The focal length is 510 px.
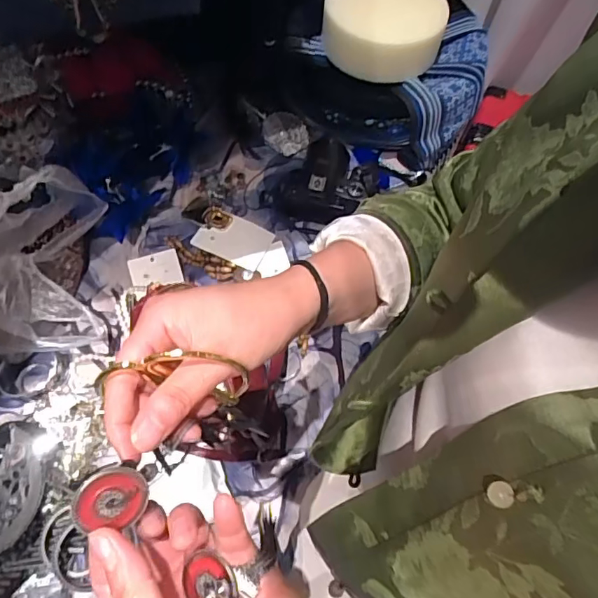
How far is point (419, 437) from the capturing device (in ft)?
1.00

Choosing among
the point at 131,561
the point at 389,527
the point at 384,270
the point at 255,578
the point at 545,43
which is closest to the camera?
the point at 131,561

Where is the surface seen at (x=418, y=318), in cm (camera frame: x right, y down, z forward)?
(7.6, 1.2, 32.7)

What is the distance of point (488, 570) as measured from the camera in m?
0.22

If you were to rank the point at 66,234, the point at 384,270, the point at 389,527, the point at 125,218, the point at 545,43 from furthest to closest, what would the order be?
the point at 545,43
the point at 125,218
the point at 66,234
the point at 384,270
the point at 389,527

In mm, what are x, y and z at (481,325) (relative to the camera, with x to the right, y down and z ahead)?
(82, 12, 230)

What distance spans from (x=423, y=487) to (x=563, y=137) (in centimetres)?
18.9

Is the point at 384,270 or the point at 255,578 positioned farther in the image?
the point at 384,270

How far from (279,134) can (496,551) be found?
24.74 inches

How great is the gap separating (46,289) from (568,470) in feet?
1.77

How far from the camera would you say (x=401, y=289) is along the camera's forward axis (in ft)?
1.19

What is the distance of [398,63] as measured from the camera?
679 millimetres

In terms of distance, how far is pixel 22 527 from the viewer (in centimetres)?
53.9

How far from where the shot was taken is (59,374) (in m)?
0.63

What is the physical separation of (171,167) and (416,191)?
44.7cm

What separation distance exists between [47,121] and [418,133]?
491 mm

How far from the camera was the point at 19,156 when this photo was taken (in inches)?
25.66

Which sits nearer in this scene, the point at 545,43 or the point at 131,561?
the point at 131,561

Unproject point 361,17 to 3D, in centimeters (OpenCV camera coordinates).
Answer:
(8.5, -38.1, 66.7)

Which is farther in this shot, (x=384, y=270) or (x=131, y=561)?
(x=384, y=270)

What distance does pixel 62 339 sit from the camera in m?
0.58

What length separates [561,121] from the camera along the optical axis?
0.812 feet

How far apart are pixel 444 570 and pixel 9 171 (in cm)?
69.0
